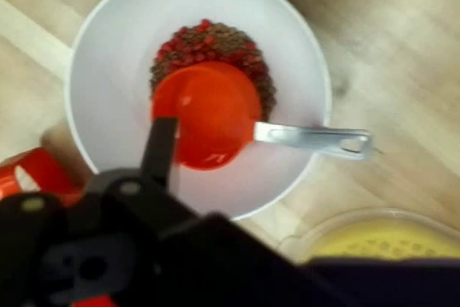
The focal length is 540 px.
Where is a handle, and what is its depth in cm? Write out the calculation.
Location: (317, 140)
Endpoints: (253, 136), (373, 145)
Apparent size = √((373 − 253)² + (145 − 136)²) = 120 px
Actual size ≈ 7.6 cm
Distance = focal length × actual size ÷ apparent size = 540 × 7.6 ÷ 120 = 34.2 cm
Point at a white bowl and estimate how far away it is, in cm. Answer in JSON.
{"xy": [113, 46], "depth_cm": 37.8}
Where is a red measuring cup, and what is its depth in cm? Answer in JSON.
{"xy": [214, 108], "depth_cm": 37.6}
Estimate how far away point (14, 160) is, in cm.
40.4
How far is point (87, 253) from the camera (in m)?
0.109
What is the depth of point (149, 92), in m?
0.409
